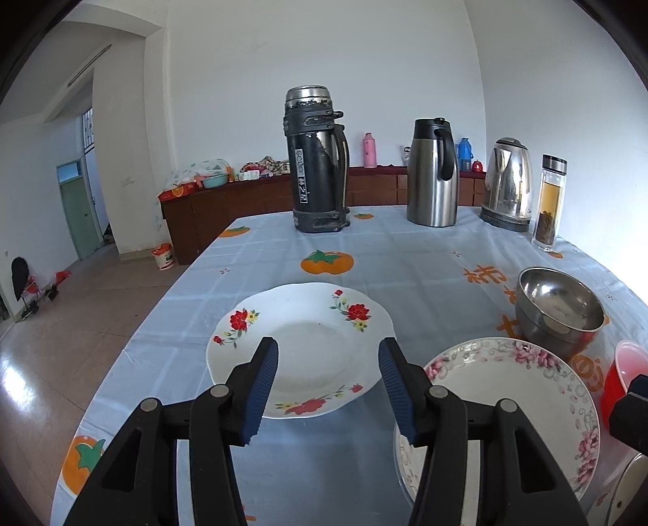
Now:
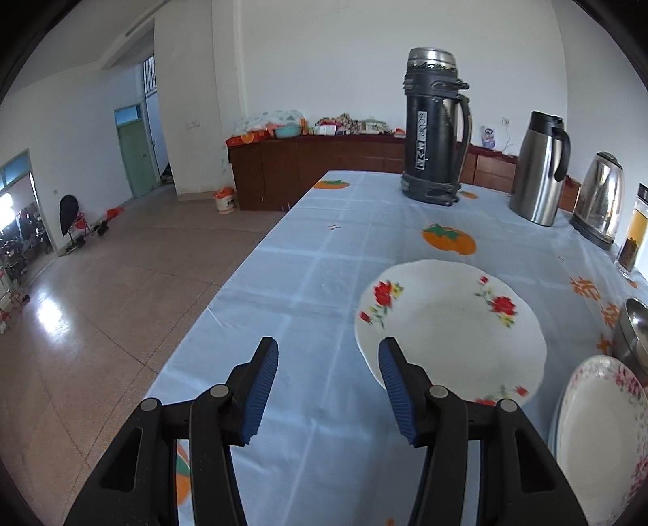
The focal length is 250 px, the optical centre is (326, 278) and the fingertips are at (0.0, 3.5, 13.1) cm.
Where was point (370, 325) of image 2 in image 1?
[222, 346]
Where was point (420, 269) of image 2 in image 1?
[277, 294]
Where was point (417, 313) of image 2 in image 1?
[272, 332]
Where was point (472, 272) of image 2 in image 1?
[328, 288]
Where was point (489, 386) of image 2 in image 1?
[332, 388]
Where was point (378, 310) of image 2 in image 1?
[232, 334]
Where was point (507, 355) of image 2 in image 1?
[359, 357]
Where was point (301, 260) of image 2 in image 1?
[193, 303]
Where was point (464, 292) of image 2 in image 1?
[319, 307]
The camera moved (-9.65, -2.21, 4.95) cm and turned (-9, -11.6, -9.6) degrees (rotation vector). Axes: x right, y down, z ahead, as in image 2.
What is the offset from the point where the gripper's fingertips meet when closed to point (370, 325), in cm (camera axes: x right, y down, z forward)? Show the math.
In image 1: (222, 346)
Lens distortion: too large to triangulate
Depth by eye ≈ 19.6 cm
Right of the camera = (x - centre x) * depth / focal length = (370 - 326) * 19.6 / 250 = 3.4 cm
Down from the camera = (y - centre y) * depth / focal length = (325 - 278) * 19.6 / 250 = 3.7 cm
Offset = (right, down, depth) - fingertips = (3.4, 3.7, 19.6) - (0.0, 3.5, 13.1) = (3.4, 0.2, 6.5) cm
Between the fingers? no
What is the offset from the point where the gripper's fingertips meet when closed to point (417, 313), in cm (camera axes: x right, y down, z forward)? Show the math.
In image 1: (272, 332)
Lens distortion: too large to triangulate
Depth by eye ≈ 23.3 cm
Right of the camera ≈ 8.9 cm
Down from the camera ≈ 3.4 cm
Offset = (right, down, depth) - fingertips = (8.9, 3.4, 23.3) - (0.0, 3.5, 13.1) = (8.9, -0.1, 10.2) cm
Between the fingers? no
